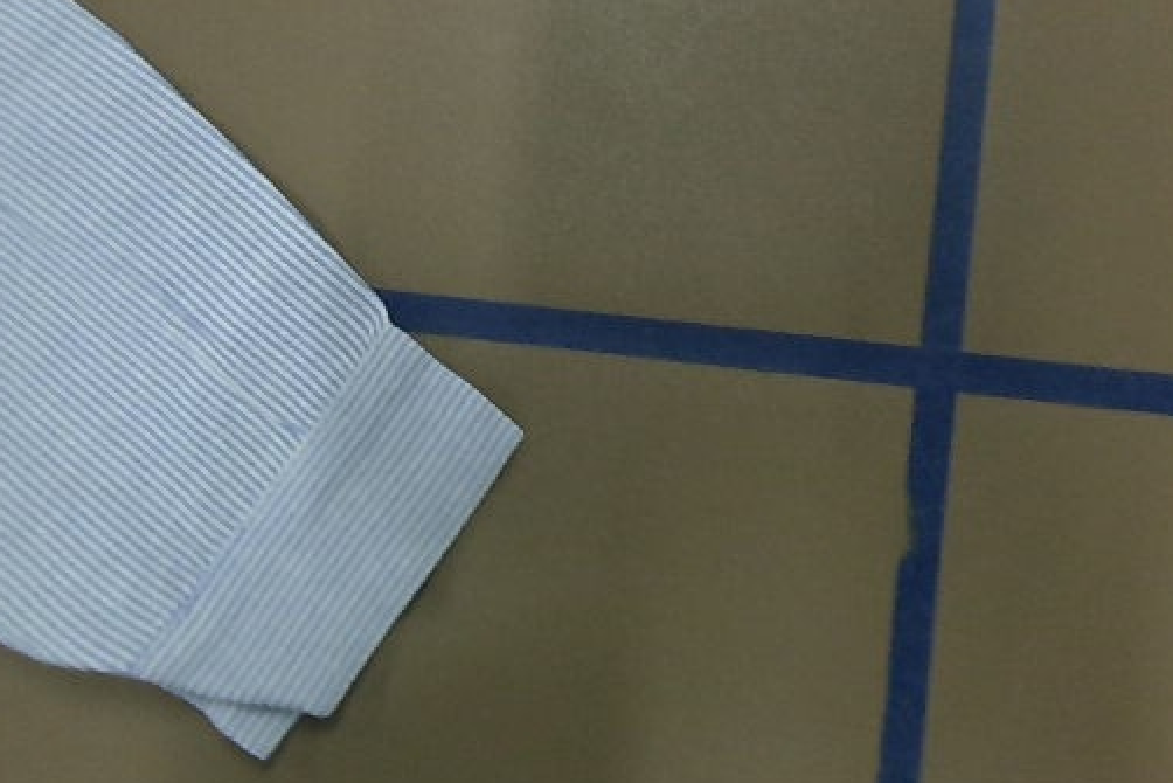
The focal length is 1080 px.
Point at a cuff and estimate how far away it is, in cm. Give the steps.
Pixel: (349, 534)
Opposite edges: (225, 700), (460, 379)
Size in the image = sqrt((460 - 225)^2 + (700 - 379)^2) = 398 px
Physical size: about 9.6 cm
Distance = focal length * physical size / size in the image = 1080 * 9.6 / 398 = 26.1 cm
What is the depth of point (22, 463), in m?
0.275
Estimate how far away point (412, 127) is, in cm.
27.7
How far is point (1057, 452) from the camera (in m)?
0.262
